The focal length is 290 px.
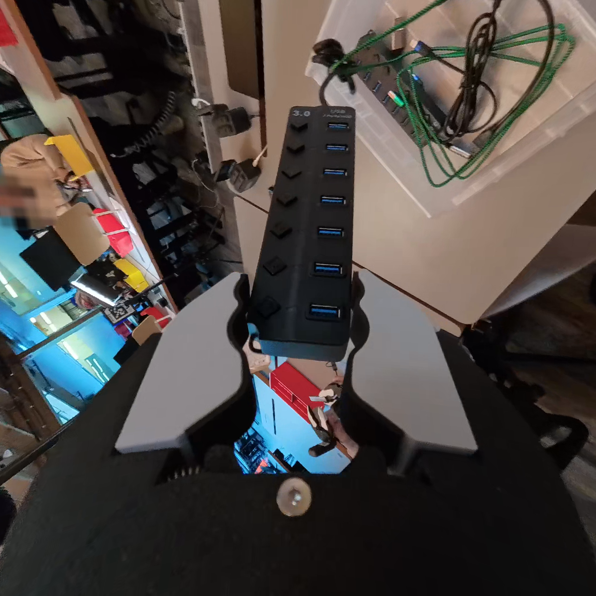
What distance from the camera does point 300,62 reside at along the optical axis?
1.699 feet

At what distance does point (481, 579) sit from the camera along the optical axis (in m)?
0.041

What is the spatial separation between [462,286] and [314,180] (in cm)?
50.8

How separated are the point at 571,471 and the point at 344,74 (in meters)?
2.230

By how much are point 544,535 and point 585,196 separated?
1.606ft

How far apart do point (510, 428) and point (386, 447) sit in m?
0.028

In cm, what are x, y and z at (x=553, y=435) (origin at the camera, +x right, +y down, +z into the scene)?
(82.5, 44.4, 93.3)

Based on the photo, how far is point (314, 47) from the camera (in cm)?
37.8

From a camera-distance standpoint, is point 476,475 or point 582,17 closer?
point 476,475

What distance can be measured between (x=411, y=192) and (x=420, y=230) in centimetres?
15.5

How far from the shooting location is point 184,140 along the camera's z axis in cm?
217.6

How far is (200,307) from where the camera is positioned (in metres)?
0.105

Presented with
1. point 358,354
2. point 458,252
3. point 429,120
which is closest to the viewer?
point 358,354

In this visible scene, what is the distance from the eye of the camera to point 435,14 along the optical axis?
14.47 inches

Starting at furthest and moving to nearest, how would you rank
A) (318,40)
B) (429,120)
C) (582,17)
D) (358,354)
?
1. (429,120)
2. (318,40)
3. (582,17)
4. (358,354)

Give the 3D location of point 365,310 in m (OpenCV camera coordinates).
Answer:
(0.024, 0.005, 0.102)

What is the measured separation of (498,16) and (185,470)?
20.41 inches

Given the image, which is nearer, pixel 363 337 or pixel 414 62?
pixel 363 337

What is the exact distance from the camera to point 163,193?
2239 mm

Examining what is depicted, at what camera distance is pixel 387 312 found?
10.2cm

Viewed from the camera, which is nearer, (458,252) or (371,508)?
(371,508)

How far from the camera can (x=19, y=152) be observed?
6.007ft

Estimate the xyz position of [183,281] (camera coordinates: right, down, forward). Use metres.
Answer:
(-1.185, -0.171, 2.996)
